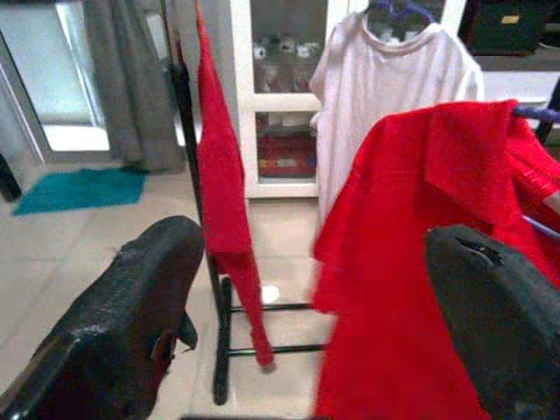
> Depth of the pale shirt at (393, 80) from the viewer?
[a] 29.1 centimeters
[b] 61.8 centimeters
[b] 61.8 centimeters
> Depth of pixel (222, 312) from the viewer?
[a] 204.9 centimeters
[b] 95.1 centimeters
[b] 95.1 centimeters
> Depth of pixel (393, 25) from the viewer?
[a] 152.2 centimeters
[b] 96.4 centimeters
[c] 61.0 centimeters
[c] 61.0 centimeters
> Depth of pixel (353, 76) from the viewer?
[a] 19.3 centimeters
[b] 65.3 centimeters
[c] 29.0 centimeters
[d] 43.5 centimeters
[b] 65.3 centimeters
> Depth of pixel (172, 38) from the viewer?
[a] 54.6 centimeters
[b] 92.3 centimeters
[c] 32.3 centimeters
[a] 54.6 centimeters
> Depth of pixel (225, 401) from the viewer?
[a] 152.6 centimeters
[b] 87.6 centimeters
[b] 87.6 centimeters
